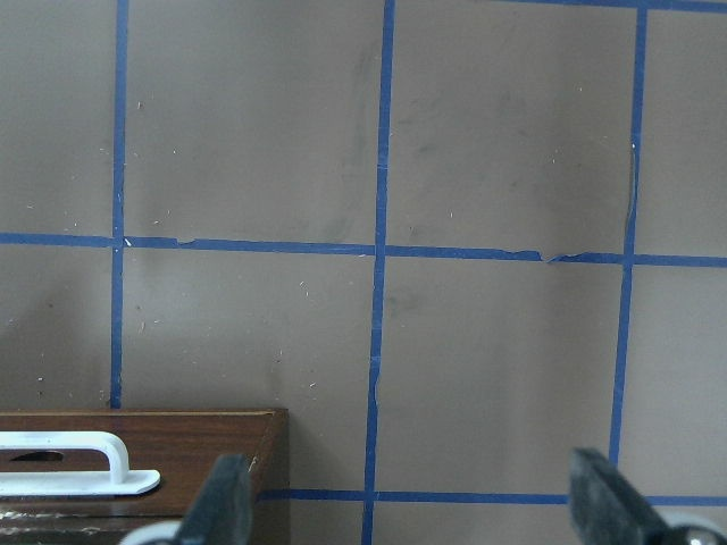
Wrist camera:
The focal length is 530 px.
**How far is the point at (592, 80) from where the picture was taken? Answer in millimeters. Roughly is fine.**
491

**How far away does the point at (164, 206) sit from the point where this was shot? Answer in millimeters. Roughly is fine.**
489

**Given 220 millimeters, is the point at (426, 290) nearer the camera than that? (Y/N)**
N.

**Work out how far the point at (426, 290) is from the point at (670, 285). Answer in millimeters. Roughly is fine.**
236

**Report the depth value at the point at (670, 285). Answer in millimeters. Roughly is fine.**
506

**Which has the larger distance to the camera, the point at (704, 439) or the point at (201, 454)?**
point at (704, 439)

